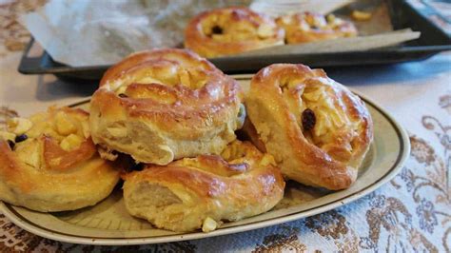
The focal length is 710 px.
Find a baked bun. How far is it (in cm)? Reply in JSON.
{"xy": [205, 188], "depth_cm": 41.4}
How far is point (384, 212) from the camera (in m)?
0.481
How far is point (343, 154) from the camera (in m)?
0.456
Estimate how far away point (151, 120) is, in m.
0.425
